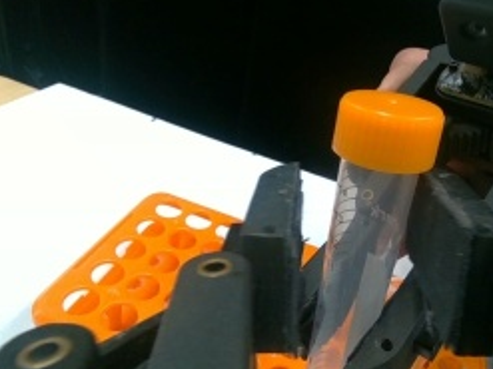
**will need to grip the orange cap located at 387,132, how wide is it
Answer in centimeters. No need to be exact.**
Best guess: 2 centimeters.

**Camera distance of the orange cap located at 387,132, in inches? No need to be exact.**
Around 3 inches.

